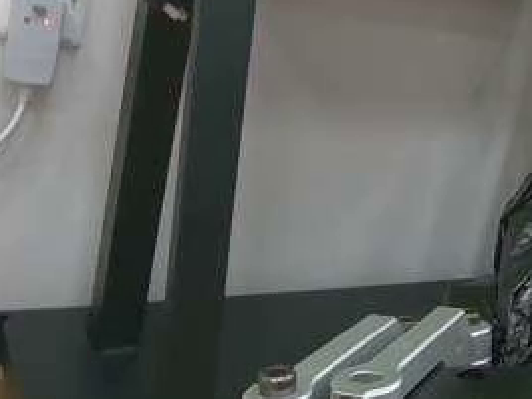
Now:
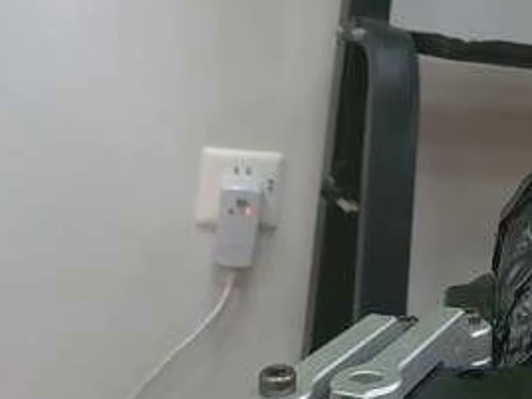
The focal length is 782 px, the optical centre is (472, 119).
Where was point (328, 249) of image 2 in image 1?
[147, 64]
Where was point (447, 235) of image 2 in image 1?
[275, 69]
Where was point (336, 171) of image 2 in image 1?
out of view
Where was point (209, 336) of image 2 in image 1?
out of view
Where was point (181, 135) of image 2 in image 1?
out of view
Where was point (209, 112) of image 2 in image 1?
out of view
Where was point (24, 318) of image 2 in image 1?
out of view
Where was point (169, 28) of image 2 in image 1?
out of view
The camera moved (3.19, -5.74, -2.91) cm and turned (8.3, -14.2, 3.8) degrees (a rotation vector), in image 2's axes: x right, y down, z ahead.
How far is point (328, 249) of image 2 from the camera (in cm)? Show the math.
Match in image 1: (147, 64)
Lens distortion: small
Corrected for the turn = (147, 64) rotated by (-8.3, 14.2, -3.8) degrees = (358, 192)
Disparity in y = 192 - 249 = -57 px
Pixels from centre = 192 - 119 = 73 px
Depth = (focal length * move down - pixels from centre * move ahead) / disparity = (782 * (-5.74) - 73 * (-2.91)) / (-57) = (-4488.68 - (-212.43)) / (-57) = -4276.25 / (-57) = 75.0 cm
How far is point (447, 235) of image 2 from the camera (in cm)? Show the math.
Match in image 1: (275, 69)
Lens distortion: small
Corrected for the turn = (275, 69) rotated by (-8.3, 14.2, -3.8) degrees = (474, 189)
Disparity in y = 189 - 235 = -46 px
Pixels from centre = 189 - 119 = 70 px
Depth = (focal length * move down - pixels from centre * move ahead) / disparity = (782 * (-5.74) - 70 * (-2.91)) / (-46) = (-4488.68 - (-203.7)) / (-46) = -4284.98 / (-46) = 93.2 cm
